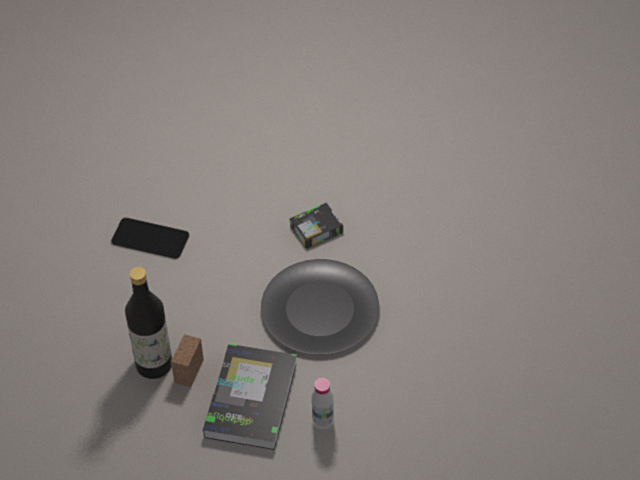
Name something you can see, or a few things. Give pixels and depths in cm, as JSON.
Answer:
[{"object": "bottle", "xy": [322, 404], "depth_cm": 272.8}, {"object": "plate", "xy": [320, 306], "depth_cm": 298.4}]

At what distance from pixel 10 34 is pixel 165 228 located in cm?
76.6

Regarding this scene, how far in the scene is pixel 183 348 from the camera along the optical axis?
2834 millimetres

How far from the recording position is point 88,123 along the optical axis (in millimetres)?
3333

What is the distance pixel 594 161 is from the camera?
323.8cm

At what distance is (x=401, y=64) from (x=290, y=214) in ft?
1.772

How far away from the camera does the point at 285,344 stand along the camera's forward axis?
2.912 metres

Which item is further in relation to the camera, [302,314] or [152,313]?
[302,314]

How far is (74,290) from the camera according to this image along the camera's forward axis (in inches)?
119.05

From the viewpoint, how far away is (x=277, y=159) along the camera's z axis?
325.4 cm

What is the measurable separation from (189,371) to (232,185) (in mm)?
544

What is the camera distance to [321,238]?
10.124ft

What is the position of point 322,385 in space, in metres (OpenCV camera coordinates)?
(0.005, 0.277, 2.709)

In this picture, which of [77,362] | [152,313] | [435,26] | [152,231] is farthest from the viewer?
[435,26]

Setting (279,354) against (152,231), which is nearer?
(279,354)

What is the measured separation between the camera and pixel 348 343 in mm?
2913

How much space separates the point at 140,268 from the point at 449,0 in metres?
1.306

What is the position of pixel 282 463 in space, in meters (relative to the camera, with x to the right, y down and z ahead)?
(-0.073, 0.432, 2.753)
